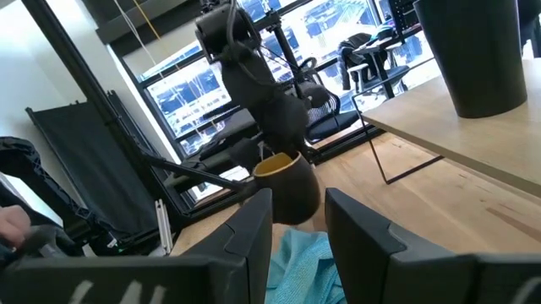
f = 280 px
Prompt: Determine the left-right offset of the black cup seen at (470, 26) from the fingertips.
Response: right by 161 millimetres

Prompt: Which way, up or down in its own camera frame, should the end effector shift to point directly at the black cup seen at (470, 26)?
Response: up

Prompt: Could you estimate how far the black cup seen at (470, 26) is from the camera?
Response: 240 millimetres

